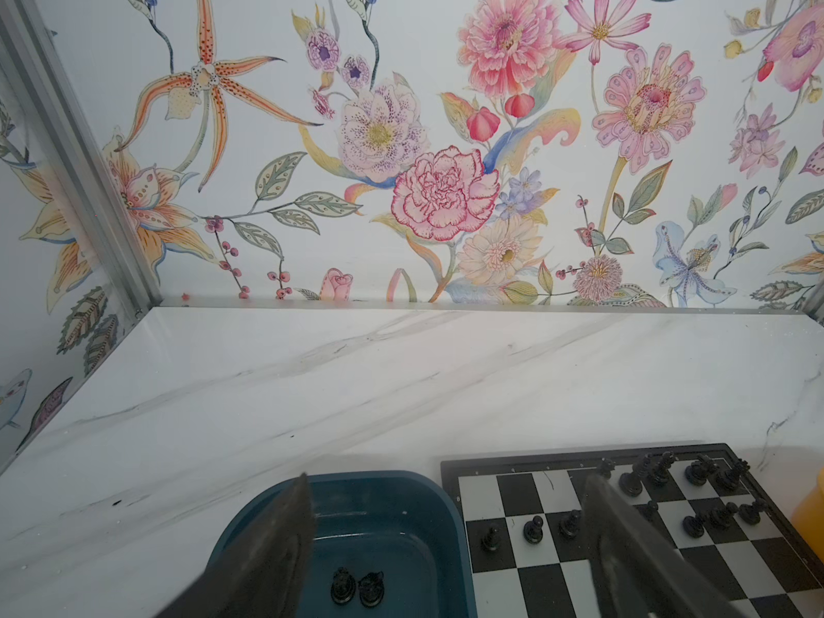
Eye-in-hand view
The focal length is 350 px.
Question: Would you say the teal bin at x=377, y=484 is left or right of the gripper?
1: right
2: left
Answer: 2: left

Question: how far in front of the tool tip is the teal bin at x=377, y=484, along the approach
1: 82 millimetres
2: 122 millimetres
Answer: 2: 122 millimetres

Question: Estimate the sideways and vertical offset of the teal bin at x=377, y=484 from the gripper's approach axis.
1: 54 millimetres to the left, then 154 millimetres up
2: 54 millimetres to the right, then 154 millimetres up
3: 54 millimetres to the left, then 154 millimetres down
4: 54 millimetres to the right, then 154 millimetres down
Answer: 3: 54 millimetres to the left, then 154 millimetres down

